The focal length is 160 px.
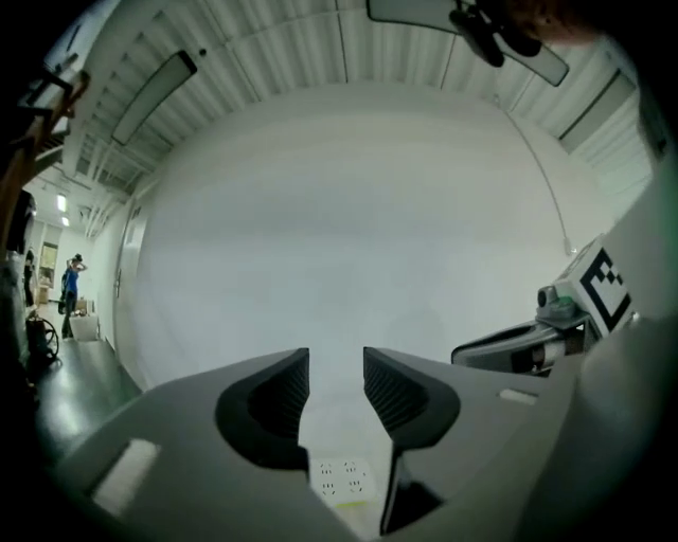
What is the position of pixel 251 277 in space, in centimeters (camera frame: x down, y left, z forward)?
(3.5, 35.2, 59.8)

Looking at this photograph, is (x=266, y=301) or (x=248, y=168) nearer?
(x=266, y=301)

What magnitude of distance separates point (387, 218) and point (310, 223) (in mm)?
283

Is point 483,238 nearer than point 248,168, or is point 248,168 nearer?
point 483,238

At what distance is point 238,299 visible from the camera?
595 millimetres

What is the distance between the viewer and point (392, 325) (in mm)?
487

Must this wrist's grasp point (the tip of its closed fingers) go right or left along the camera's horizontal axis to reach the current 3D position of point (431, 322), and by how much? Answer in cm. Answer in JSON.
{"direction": "right", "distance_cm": 29.8}

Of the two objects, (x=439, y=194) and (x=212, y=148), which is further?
(x=212, y=148)

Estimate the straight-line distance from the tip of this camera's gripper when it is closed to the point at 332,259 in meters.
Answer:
0.453

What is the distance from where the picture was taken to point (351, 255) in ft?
1.791

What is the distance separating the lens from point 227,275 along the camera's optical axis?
2.039 ft

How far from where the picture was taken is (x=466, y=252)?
1.580ft

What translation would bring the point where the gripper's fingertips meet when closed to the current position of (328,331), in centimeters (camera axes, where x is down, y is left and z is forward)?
(15.9, 4.1, 40.7)

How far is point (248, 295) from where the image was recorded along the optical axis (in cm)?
58.9

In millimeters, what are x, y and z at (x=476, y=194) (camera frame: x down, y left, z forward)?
(-312, -570, 503)

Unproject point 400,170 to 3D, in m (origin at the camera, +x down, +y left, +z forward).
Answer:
(-0.402, -0.254, 0.566)

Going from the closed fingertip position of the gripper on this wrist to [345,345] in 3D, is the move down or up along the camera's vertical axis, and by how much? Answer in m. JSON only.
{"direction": "down", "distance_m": 0.202}

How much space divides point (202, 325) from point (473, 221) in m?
1.265

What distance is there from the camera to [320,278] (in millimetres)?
550

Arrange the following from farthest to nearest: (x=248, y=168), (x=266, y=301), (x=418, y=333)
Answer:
(x=248, y=168) → (x=266, y=301) → (x=418, y=333)

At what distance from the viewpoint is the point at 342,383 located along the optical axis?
47.3cm

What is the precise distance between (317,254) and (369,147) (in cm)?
53.8

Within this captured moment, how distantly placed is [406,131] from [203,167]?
1.286m

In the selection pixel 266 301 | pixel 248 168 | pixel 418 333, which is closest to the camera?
pixel 418 333

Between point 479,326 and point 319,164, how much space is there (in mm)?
902

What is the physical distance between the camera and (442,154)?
55.1cm

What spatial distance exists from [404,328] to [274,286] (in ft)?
1.577
